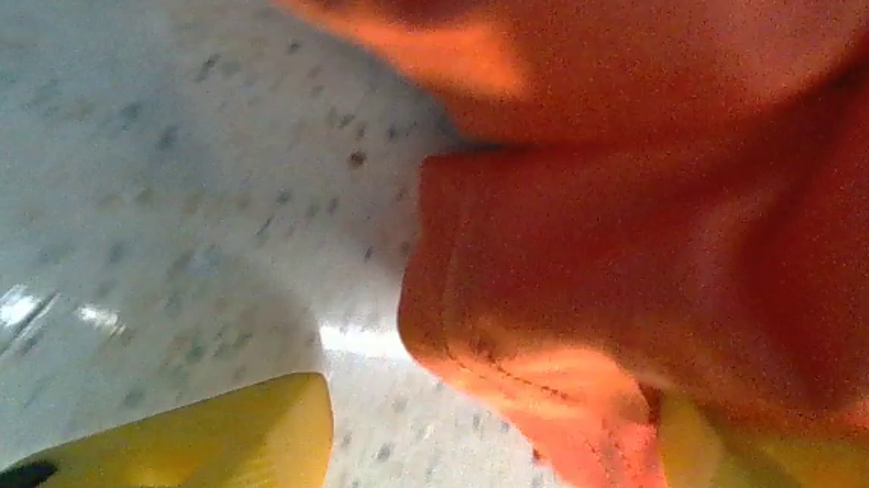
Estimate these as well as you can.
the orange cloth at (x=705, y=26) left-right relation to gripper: right
